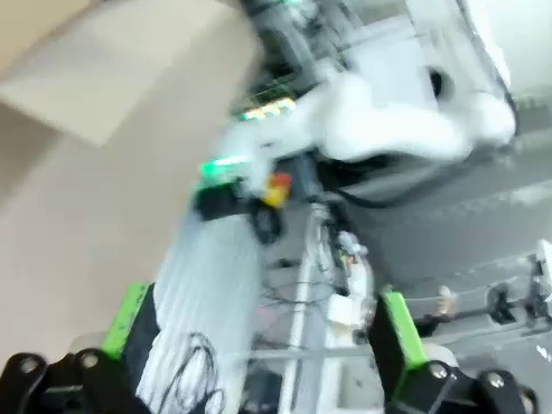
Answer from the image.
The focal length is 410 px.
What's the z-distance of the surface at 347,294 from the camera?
Approximately 1.321 meters.

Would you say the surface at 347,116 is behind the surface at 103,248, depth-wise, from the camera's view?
Yes.

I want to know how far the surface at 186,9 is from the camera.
Approximately 0.490 meters.

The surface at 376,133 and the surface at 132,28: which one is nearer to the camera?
The surface at 132,28.

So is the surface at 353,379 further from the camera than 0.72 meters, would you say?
Yes.

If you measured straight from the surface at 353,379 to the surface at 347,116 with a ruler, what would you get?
Approximately 0.887 meters.

